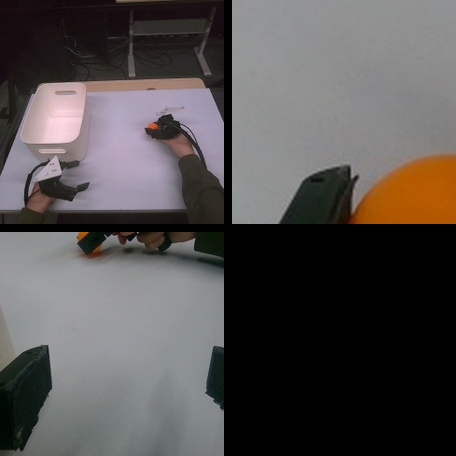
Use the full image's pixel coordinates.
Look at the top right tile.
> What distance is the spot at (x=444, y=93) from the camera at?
About 5.5 in.
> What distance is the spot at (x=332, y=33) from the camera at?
About 6.4 in.
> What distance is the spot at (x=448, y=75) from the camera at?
About 5.6 in.
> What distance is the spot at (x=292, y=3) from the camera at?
About 6.9 in.
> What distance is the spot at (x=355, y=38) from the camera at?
About 6.3 in.
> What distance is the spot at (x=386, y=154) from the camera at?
About 5.1 in.
